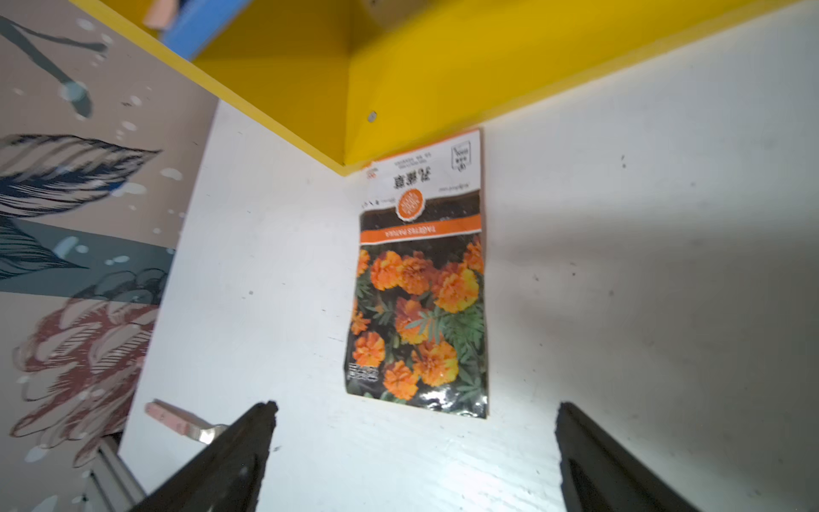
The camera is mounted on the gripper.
[request] how much distance between gripper fingers and the bag near column 416, row 335
In mm, please.
[reply] Straight-line range from the fingertips to the bag near column 416, row 335: 98 millimetres.
